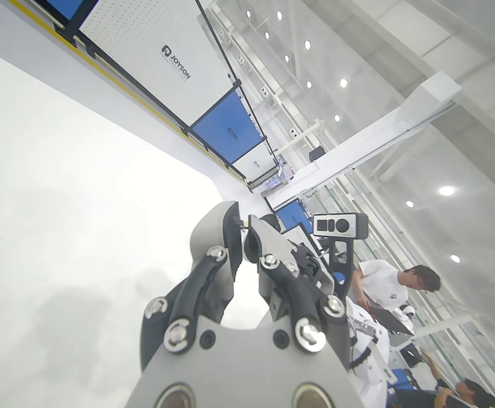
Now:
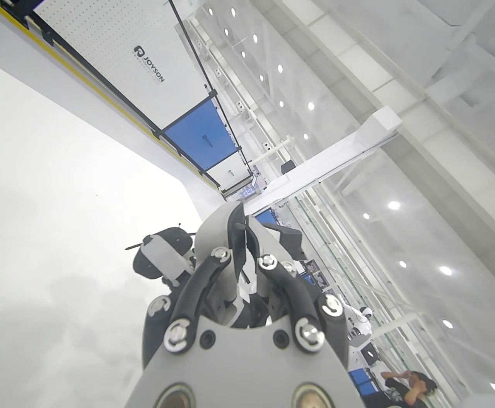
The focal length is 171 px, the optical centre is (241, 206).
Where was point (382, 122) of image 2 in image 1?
[433, 92]
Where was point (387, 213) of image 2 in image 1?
[437, 200]
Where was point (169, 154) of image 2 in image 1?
[197, 150]
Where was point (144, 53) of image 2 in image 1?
[170, 52]
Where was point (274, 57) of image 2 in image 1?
[300, 33]
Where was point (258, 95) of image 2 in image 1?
[283, 78]
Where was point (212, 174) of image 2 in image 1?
[238, 167]
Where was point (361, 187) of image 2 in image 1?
[404, 172]
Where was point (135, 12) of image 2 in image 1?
[161, 12]
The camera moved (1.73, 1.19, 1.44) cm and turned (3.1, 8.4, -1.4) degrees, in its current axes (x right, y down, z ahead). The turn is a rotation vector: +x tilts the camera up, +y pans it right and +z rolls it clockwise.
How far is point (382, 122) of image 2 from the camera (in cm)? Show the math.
Match in image 1: (433, 92)
Lens distortion: small
Without the rotation = (433, 92) rotated by (-3.1, -8.4, 1.4) degrees = (382, 122)
Shift in x = 382 - 382 = 0 px, too small to triangulate
Depth by eye: about 246.8 cm
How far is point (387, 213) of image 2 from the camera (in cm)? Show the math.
Match in image 1: (437, 200)
Lens distortion: small
Without the rotation = (437, 200) rotated by (-3.1, -8.4, 1.4) degrees = (387, 213)
Shift in x = 387 - 387 = 0 px, too small to triangulate
Depth by eye: about 357.0 cm
